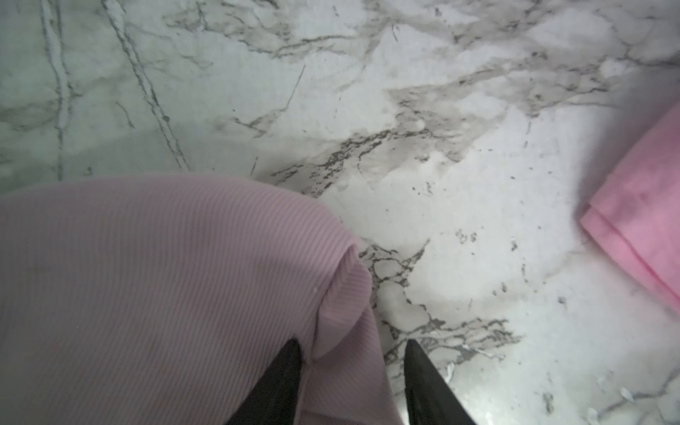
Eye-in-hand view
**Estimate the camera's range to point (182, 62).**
11.4 cm

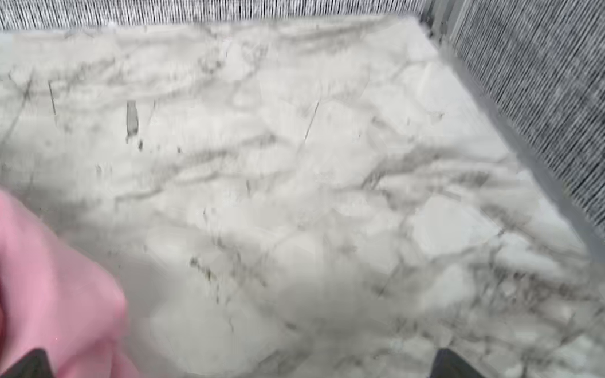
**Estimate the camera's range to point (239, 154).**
28.1 cm

